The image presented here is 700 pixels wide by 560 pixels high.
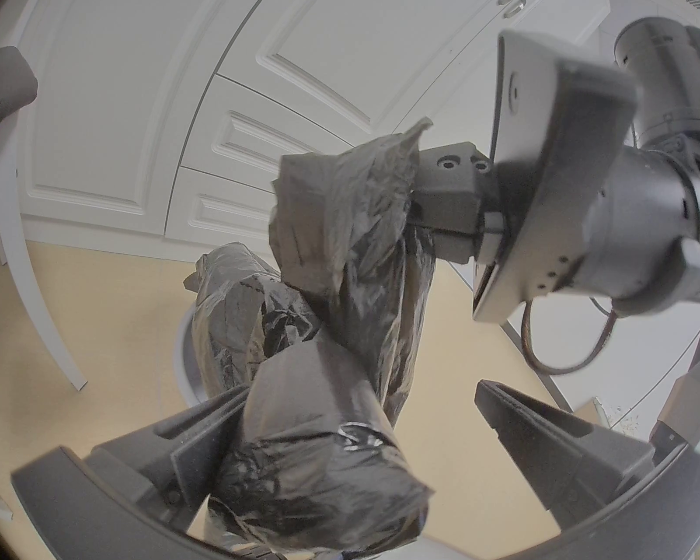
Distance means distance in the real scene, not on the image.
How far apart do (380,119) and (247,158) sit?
1.014 ft

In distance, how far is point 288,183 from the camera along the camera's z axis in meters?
0.077

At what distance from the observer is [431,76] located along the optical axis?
0.395 metres

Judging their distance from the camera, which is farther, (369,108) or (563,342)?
(563,342)

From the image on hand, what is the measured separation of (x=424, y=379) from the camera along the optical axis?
759mm

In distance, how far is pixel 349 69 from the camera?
0.341 metres

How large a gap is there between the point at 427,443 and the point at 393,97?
90.7cm

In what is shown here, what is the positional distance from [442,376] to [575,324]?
1.613 metres

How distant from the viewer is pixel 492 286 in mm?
68

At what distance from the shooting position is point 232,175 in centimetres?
42.4

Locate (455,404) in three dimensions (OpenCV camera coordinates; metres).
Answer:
(0.391, 0.480, 0.743)

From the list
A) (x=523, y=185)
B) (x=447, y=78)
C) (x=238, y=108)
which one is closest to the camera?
(x=523, y=185)

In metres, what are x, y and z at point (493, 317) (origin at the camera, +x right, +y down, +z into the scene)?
(0.063, 0.017, 0.088)

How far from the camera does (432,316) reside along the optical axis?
1160 mm

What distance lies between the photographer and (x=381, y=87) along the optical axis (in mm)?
392

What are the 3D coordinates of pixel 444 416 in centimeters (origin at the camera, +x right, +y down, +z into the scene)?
(31.5, 47.5, 67.0)

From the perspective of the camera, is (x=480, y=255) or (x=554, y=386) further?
(x=554, y=386)

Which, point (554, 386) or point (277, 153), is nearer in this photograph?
point (277, 153)

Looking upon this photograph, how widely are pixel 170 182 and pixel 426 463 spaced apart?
0.907m

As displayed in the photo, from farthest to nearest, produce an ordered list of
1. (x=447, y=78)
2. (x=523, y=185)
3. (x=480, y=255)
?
(x=447, y=78), (x=480, y=255), (x=523, y=185)

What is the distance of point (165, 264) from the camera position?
49.1 centimetres

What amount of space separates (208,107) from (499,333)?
2241mm

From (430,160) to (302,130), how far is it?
1.496 feet
